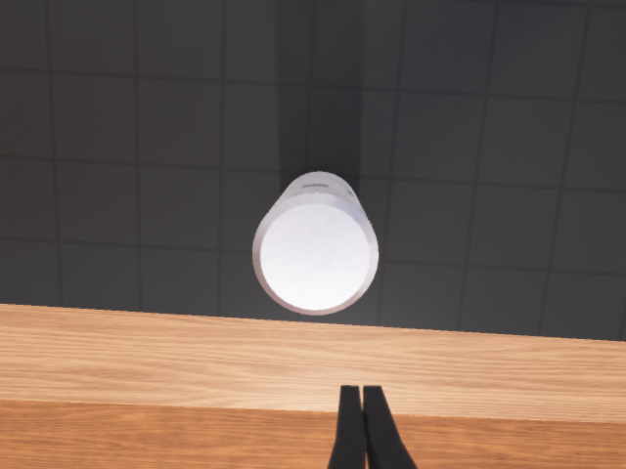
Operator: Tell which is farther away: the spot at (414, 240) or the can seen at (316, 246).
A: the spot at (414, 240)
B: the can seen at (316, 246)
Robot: A: the spot at (414, 240)
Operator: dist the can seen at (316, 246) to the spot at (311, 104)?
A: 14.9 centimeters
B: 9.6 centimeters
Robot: A: 14.9 centimeters
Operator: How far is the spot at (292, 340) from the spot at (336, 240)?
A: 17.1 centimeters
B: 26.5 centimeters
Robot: A: 17.1 centimeters
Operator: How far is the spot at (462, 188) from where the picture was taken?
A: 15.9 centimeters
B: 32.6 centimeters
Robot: B: 32.6 centimeters
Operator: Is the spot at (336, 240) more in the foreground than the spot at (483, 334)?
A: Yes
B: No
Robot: A: Yes
